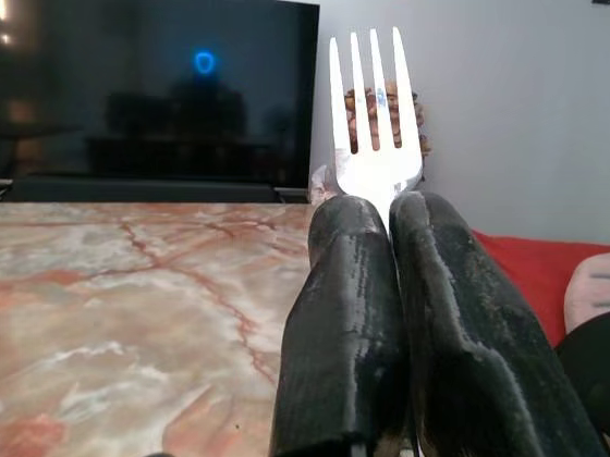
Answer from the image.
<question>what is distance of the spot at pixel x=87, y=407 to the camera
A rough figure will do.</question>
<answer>34 cm</answer>
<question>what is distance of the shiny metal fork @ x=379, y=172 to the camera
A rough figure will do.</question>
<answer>12 cm</answer>
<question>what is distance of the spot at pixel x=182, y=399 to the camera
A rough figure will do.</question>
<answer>35 cm</answer>
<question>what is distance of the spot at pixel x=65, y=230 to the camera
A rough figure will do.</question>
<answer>72 cm</answer>
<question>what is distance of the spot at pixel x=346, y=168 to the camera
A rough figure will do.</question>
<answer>12 cm</answer>
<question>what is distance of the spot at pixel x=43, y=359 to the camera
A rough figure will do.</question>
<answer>39 cm</answer>
